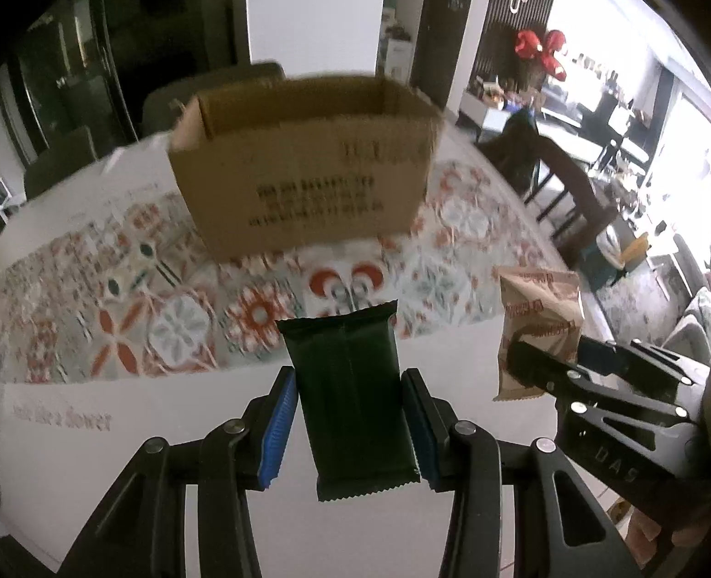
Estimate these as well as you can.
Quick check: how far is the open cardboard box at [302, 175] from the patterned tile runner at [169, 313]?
19 cm
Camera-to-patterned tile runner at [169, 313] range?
25 cm
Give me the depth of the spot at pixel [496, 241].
34 cm
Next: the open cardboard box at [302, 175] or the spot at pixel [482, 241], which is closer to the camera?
the open cardboard box at [302, 175]
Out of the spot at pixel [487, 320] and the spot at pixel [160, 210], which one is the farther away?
the spot at pixel [160, 210]
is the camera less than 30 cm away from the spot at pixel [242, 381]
yes
